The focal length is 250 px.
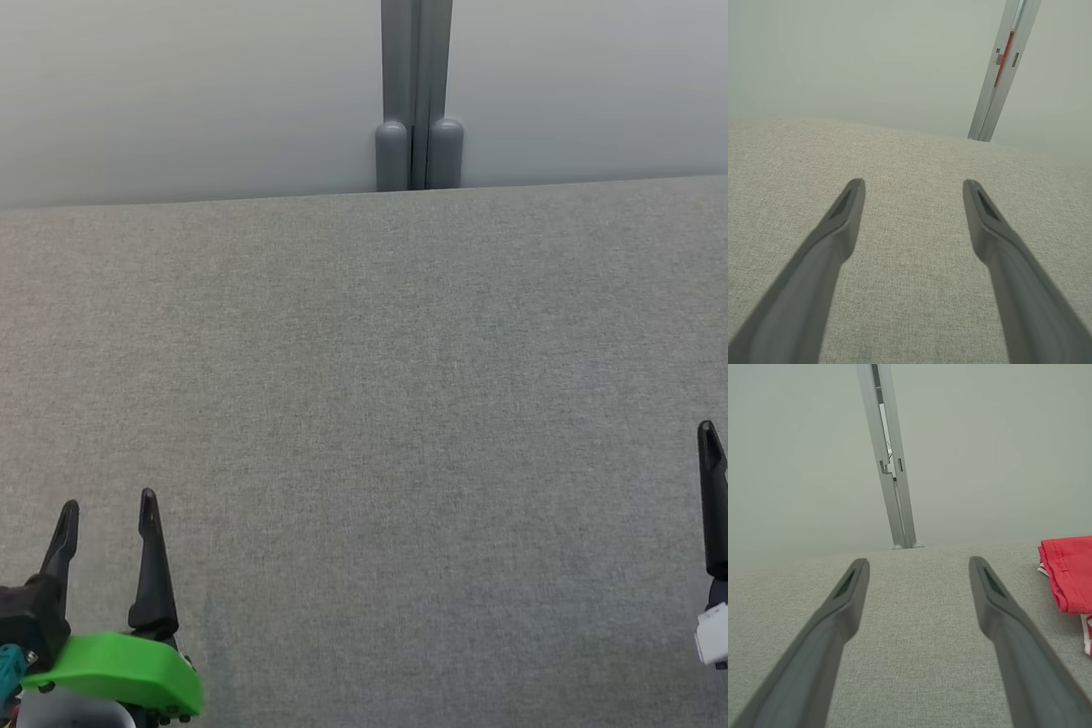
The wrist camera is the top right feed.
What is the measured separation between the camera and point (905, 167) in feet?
1.100

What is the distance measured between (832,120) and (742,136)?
0.498 ft

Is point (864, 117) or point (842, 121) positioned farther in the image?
point (864, 117)

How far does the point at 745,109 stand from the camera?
76.0cm

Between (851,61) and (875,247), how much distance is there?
1.981 ft

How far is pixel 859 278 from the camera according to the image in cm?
20.1

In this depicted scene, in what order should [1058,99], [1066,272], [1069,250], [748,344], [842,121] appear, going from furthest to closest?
1. [1058,99]
2. [842,121]
3. [1069,250]
4. [1066,272]
5. [748,344]

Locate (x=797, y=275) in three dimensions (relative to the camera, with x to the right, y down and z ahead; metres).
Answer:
(-0.029, 0.024, 0.063)

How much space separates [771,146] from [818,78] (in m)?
0.435

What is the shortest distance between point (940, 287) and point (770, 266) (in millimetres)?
141

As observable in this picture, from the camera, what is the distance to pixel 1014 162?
400 mm

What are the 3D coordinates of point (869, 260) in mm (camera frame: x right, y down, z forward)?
(-35, 68, 215)

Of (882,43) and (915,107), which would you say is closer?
(882,43)

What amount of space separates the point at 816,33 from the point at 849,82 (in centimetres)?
14.7

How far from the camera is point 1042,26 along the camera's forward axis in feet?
1.942

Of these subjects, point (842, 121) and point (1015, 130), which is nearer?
point (842, 121)

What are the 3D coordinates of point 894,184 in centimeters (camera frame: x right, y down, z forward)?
(-1.9, 0.2, 30.1)

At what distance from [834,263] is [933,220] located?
0.635 ft

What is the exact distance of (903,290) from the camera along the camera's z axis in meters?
0.199

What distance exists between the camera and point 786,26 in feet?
2.027

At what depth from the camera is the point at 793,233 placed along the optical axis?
0.739 ft

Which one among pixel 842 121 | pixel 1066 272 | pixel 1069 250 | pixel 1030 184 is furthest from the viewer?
pixel 842 121

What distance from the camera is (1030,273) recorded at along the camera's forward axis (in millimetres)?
66
